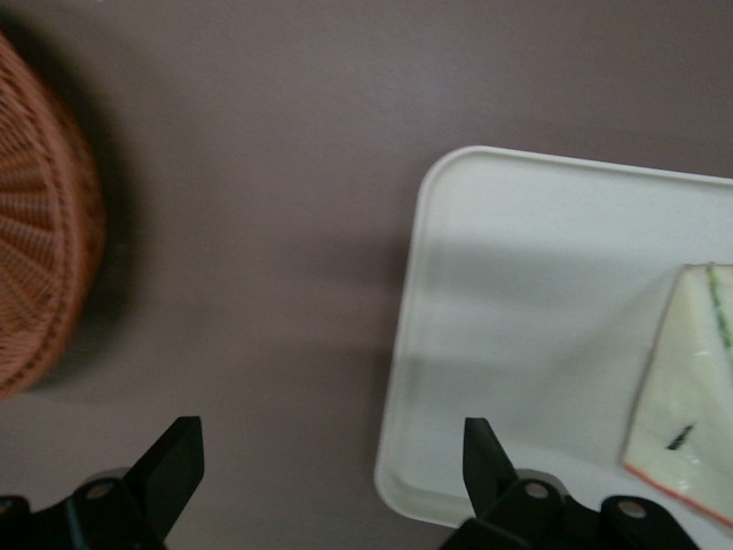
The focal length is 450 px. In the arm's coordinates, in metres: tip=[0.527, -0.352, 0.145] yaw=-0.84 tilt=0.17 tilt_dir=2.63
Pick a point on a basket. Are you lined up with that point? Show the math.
Basket: at (47, 251)
Spot straight below the gripper: (385, 311)
Gap right in the picture ≈ -0.242 m
Gap up in the picture ≈ 0.041 m
Picture right, in the arm's axes = (cos(yaw), sin(yaw)) = (cos(-0.84), sin(-0.84)) = (0.667, -0.745)
Picture up, in the arm's axes = (-sin(yaw), cos(yaw)) = (0.745, 0.667)
Move = gap right × picture right + gap up × picture up = -0.242 × (0.667, -0.745) + 0.041 × (0.745, 0.667) = (-0.131, 0.208) m
Target = tip + move = (0.527, -0.352) + (-0.131, 0.208) = (0.396, -0.144) m
Length of the move = √((-0.131)² + 0.208²) = 0.246 m
Lined up (within 0.02 m)? 0.246 ≥ 0.02, so no
